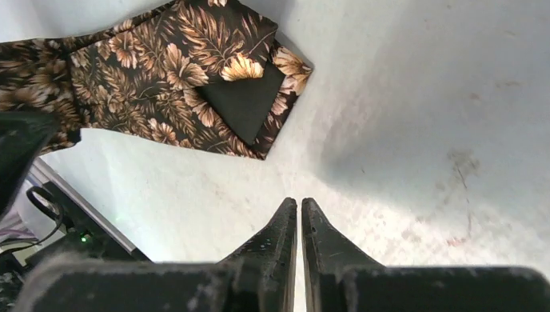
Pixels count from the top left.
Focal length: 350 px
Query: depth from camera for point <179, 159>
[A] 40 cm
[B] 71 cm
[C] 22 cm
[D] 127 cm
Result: [C]
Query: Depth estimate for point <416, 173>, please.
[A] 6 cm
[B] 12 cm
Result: [B]
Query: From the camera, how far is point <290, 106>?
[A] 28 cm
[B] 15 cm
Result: [B]
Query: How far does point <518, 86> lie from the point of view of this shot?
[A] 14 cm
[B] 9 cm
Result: [B]
